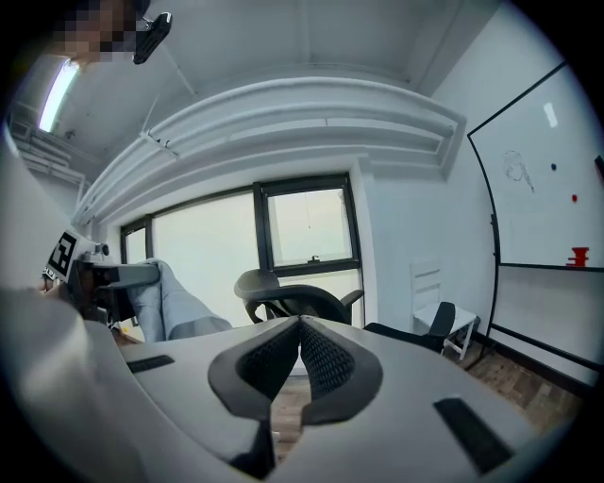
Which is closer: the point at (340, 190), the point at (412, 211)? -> The point at (412, 211)
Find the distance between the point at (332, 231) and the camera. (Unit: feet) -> About 4.5 feet
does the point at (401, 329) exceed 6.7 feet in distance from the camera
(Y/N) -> N
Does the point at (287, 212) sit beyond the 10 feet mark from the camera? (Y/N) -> N
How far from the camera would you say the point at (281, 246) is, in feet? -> About 4.5 feet
